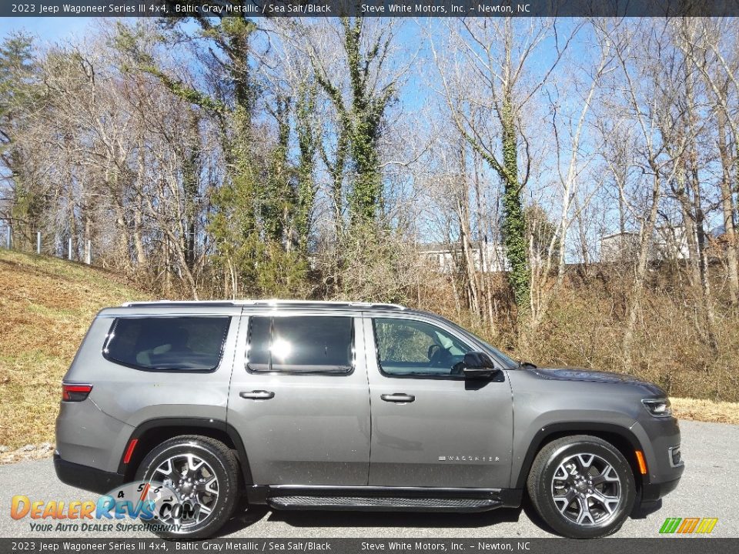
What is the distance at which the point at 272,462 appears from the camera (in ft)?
14.9

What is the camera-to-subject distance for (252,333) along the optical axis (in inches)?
191

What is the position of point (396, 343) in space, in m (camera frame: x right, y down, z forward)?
(0.24, 0.59, 5.03)

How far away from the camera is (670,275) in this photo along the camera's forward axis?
71.1 feet

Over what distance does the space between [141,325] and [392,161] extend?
60.0 feet

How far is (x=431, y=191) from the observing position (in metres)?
23.6

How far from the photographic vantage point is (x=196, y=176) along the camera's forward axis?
26969 mm

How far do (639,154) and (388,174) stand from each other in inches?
367

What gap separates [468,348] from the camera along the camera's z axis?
4.93 metres

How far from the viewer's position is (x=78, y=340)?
14844 millimetres

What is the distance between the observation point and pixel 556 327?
15.0 metres

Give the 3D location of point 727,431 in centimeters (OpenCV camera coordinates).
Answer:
(530, 229, 836)

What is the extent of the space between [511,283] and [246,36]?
48.0ft

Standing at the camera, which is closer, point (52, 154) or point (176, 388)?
point (176, 388)

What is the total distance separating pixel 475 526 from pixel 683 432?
5.17 m

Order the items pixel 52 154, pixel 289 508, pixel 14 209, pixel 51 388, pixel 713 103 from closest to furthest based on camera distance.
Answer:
pixel 289 508, pixel 51 388, pixel 713 103, pixel 52 154, pixel 14 209

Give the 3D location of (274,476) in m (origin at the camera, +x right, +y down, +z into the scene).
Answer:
(-0.77, 1.61, 4.55)

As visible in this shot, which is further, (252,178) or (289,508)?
(252,178)

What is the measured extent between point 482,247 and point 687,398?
13.5 metres

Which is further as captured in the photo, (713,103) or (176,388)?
(713,103)

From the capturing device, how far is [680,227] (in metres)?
21.9

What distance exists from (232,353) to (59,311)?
46.8 ft

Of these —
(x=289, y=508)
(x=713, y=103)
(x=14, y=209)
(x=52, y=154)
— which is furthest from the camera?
(x=14, y=209)
